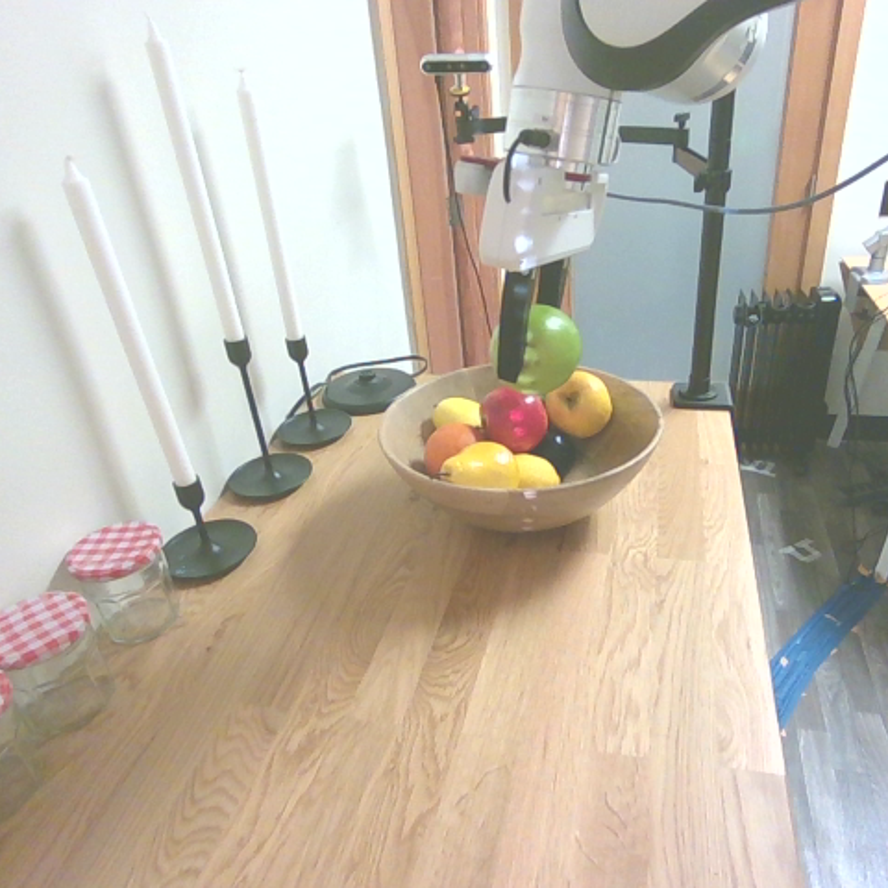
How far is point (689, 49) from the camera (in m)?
0.44
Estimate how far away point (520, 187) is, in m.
0.54
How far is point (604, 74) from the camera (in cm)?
46.1
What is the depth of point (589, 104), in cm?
55.8
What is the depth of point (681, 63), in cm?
45.4
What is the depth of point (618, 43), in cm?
44.0
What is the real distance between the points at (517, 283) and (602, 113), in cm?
14.4
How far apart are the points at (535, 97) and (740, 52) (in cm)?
14.9
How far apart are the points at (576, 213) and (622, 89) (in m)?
0.18
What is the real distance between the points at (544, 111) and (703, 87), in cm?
11.7
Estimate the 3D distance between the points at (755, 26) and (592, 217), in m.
0.21
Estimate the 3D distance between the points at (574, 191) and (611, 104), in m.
0.08
